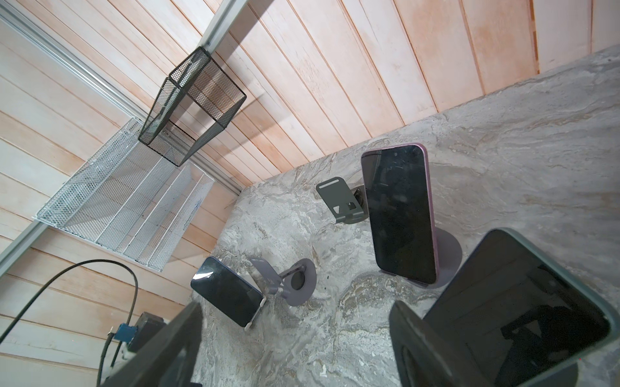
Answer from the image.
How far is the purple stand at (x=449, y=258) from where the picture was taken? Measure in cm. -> 27.3 cm
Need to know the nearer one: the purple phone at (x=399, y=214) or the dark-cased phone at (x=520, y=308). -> The dark-cased phone
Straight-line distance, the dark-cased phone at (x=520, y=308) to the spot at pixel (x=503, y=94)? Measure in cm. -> 35.2 cm
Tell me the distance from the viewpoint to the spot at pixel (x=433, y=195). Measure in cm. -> 33.4 cm
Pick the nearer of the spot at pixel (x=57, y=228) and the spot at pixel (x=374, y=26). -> The spot at pixel (x=374, y=26)
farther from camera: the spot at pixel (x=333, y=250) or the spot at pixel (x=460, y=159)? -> The spot at pixel (x=333, y=250)
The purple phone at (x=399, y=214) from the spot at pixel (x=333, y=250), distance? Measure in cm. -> 19.5 cm
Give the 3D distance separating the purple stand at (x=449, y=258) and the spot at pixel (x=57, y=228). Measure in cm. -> 90.5 cm
